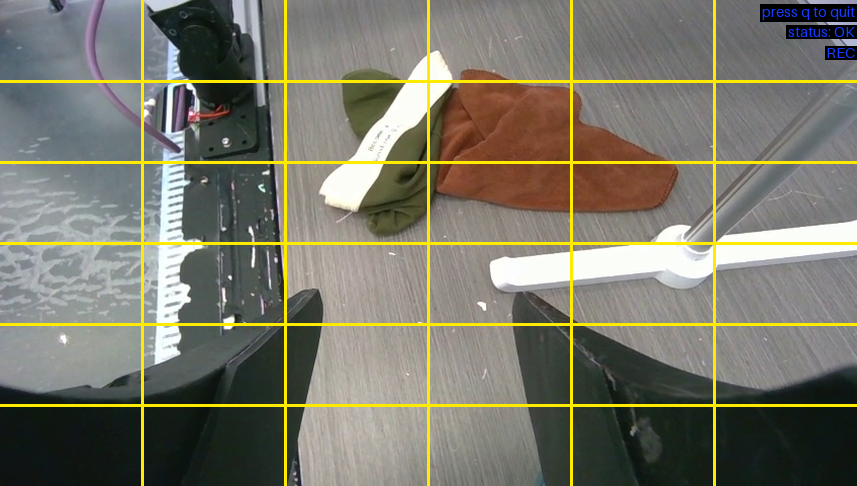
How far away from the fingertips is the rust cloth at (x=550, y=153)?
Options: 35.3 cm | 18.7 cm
35.3 cm
